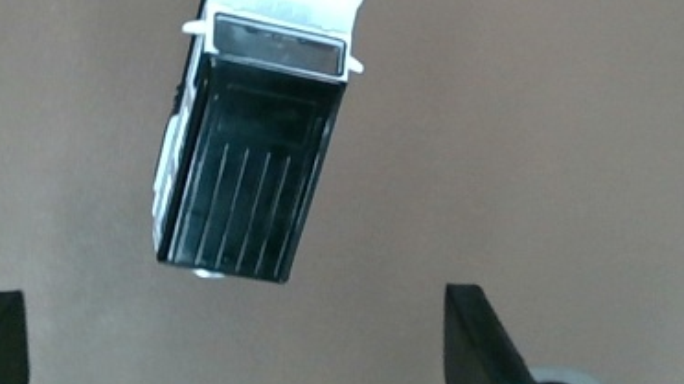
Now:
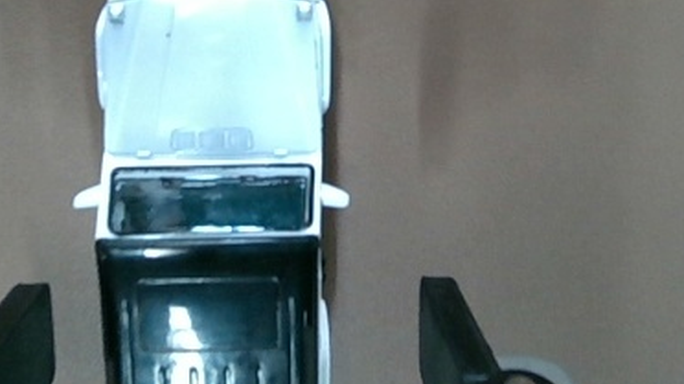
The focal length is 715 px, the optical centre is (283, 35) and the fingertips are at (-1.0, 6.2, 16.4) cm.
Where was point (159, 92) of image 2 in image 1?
out of view
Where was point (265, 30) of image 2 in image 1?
out of view
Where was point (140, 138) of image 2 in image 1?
out of view
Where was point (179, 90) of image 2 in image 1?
out of view
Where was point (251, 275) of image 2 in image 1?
[298, 97]
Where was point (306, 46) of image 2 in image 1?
out of view
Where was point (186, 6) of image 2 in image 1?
out of view
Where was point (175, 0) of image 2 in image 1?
out of view
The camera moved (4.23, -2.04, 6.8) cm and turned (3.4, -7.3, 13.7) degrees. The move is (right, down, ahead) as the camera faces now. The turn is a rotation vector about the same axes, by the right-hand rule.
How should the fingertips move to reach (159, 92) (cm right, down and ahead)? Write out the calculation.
Same point in image 1: out of view, so can't triangulate
Depth by eye: about 15.1 cm
Right of the camera = (x - centre x) * depth / focal length = (159 - 283) * 15.1 / 715 = -2.6 cm
Down from the camera = (y - centre y) * depth / focal length = (92 - 35) * 15.1 / 715 = 1.2 cm
Offset = (right, down, depth) - fingertips = (-2.6, 1.2, 15.1) - (-1.0, 6.2, 16.4) = (-1.6, -5.0, -1.3) cm
Between the fingers? no
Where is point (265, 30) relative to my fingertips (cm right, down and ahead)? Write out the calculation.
Same point in image 1: out of view, so can't triangulate
Depth by eye: about 15.1 cm
Right of the camera = (x - centre x) * depth / focal length = (265 - 283) * 15.1 / 715 = -0.4 cm
Down from the camera = (y - centre y) * depth / focal length = (30 - 35) * 15.1 / 715 = -0.1 cm
Offset = (right, down, depth) - fingertips = (-0.4, -0.1, 15.1) - (-1.0, 6.2, 16.4) = (0.6, -6.3, -1.3) cm
Between the fingers? no
